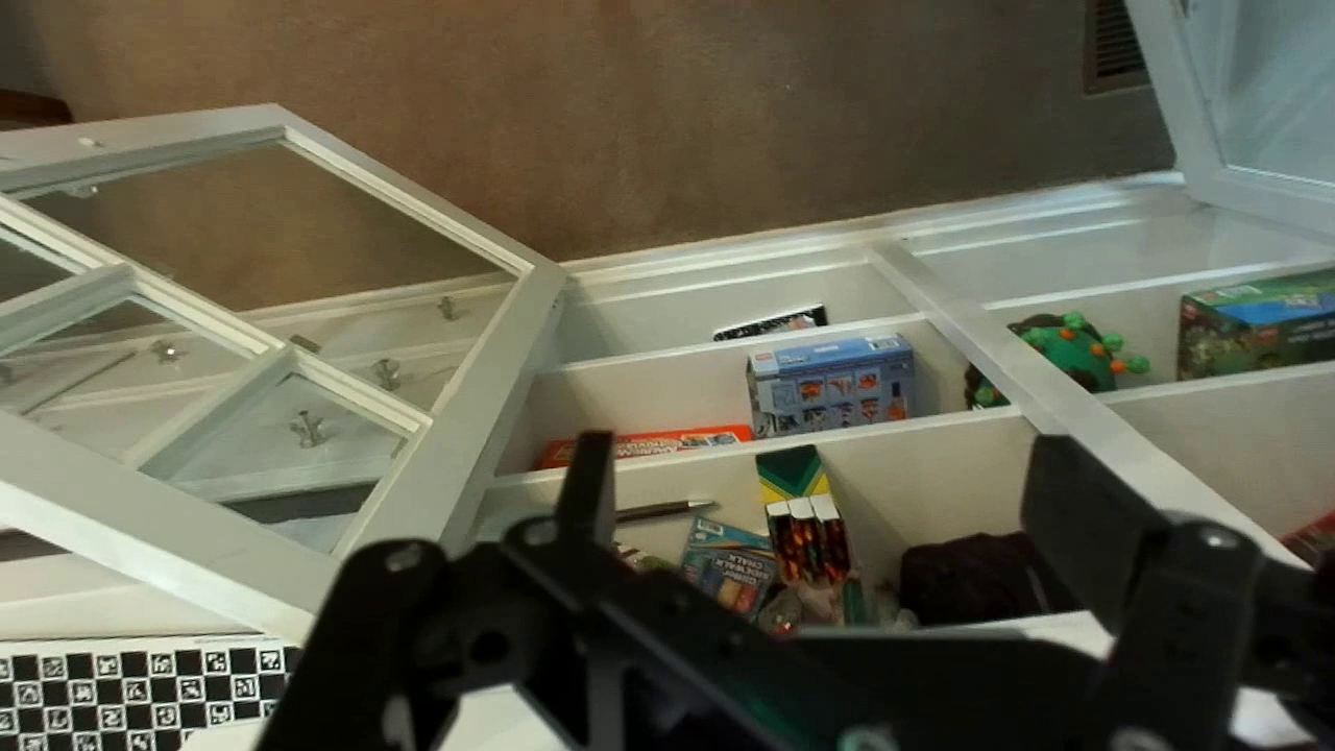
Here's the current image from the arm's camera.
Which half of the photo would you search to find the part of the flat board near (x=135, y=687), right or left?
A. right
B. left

B

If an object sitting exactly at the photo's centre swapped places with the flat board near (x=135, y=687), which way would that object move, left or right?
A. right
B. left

B

